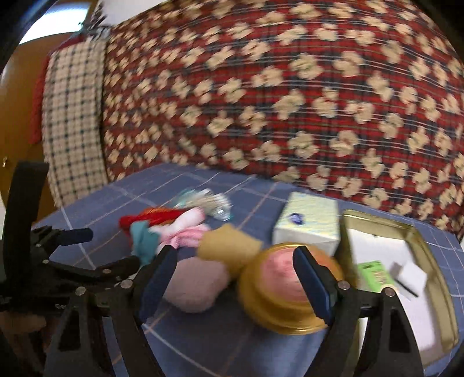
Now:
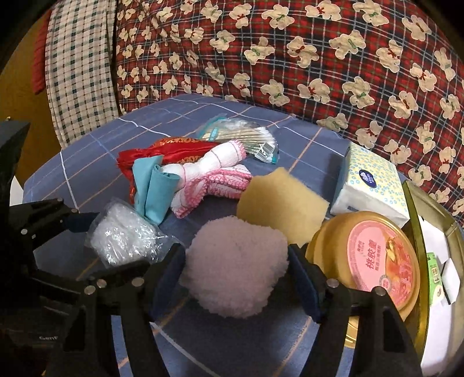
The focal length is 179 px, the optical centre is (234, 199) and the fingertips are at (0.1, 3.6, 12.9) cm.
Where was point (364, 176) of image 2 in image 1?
[294, 217]
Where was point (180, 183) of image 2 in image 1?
[161, 238]
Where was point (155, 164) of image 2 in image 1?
[144, 226]
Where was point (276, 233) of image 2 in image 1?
[219, 263]
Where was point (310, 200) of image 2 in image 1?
[246, 242]
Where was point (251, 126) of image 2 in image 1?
[211, 194]
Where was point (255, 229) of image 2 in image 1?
[207, 263]
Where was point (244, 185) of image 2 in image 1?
[204, 237]
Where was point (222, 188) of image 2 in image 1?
[190, 240]
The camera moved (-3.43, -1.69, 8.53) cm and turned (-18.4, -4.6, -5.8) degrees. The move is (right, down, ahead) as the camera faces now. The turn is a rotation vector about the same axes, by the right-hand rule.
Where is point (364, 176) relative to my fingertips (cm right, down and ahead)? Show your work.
Match in image 1: (294, 217)
Lens distortion: too large to triangulate
Depth by eye: about 15.7 cm
Right of the camera: about 14.3 cm
Down from the camera: about -2.6 cm
From the fingertips = (right, down, depth) - fingertips = (14.3, -2.6, 15.7) - (0.1, 3.6, 12.9) = (14.2, -6.2, 2.8) cm
If I closed now, would that point be between the fingertips? no
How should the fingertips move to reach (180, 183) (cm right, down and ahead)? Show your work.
Match in image 1: (161, 238)
Lens distortion: too large to triangulate
Depth by eye: about 14.8 cm
Right of the camera: about -4.6 cm
Down from the camera: about -1.4 cm
From the fingertips = (right, down, depth) - fingertips = (-4.6, -1.4, 14.8) - (0.1, 3.6, 12.9) = (-4.7, -5.0, 1.9) cm
If I closed now, would that point be between the fingertips? no
